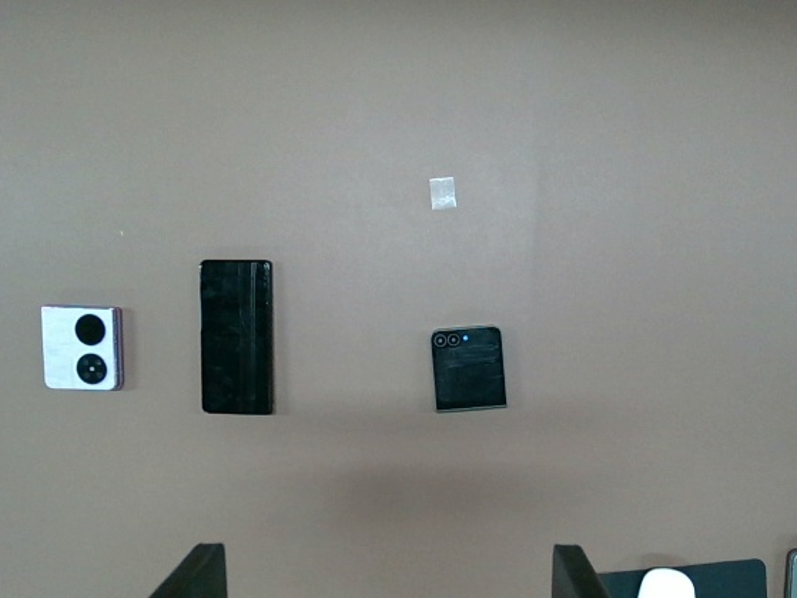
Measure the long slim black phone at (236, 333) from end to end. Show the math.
Physical span ≈ 15.6 cm
Edge pixels: (236, 260), (236, 413)
Apparent span = 413 - 260 = 153 px
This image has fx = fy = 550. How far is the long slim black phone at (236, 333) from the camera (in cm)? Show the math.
Depth = focal length * physical span / apparent span = 550 * 15.6 / 153 = 56.1 cm
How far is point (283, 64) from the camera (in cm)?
53.7
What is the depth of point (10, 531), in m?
0.59
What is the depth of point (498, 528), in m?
0.58
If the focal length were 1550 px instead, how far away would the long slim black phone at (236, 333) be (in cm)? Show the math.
Depth = focal length * physical span / apparent span = 1550 * 15.6 / 153 = 158.0 cm
